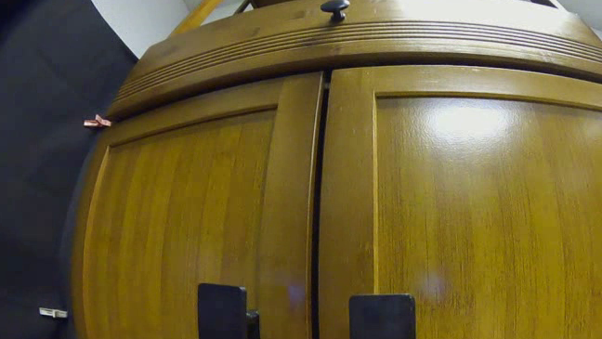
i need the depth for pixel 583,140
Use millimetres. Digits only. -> 138
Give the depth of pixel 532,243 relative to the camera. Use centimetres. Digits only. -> 12.6
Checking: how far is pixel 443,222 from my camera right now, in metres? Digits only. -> 0.151
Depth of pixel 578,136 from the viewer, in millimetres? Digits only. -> 141
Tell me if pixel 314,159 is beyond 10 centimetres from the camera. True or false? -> true
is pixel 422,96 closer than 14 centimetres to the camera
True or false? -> false
